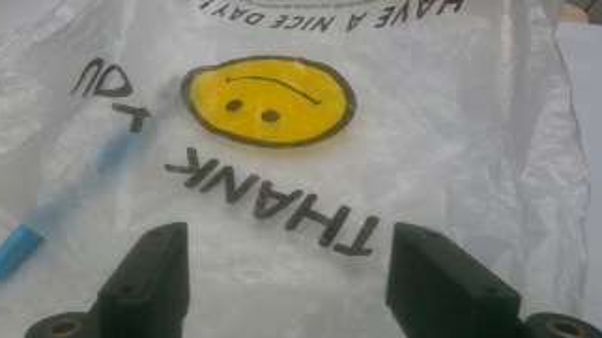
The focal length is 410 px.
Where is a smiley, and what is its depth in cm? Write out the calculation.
Pixel: (272, 101)
Endpoints: (186, 101), (354, 101)
Size in pixels = 354 − 186 = 168 px
Actual size ≈ 11.4 cm
Depth = focal length × actual size / size in pixels = 410 × 11.4 / 168 = 27.8 cm
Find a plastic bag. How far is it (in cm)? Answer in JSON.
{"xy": [60, 135], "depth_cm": 26.7}
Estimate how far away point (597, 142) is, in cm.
24.1
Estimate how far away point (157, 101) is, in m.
0.285
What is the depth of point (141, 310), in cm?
6.8
